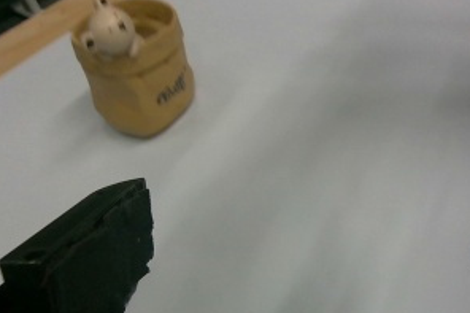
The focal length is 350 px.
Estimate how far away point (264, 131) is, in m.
0.293
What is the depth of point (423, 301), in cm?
21.3
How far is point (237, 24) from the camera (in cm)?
38.6
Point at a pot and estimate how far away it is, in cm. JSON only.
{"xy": [138, 80], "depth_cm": 24.4}
